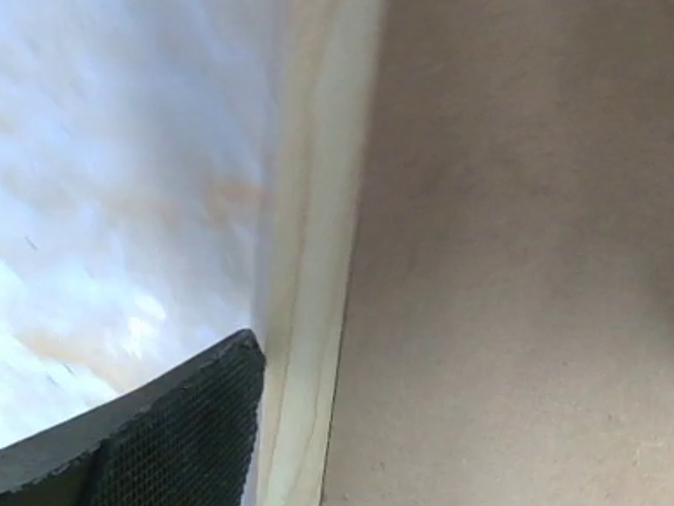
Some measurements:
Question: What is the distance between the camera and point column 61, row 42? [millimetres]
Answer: The camera is 145 millimetres from point column 61, row 42.

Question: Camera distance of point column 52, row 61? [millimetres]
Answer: Approximately 147 millimetres.

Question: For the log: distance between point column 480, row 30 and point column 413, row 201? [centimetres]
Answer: Estimated: 3.6 centimetres.

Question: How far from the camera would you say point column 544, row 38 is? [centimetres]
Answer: 12.3 centimetres, roughly.

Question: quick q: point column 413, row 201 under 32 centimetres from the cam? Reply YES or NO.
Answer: YES.

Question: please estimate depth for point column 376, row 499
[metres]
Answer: 0.189 metres or so.

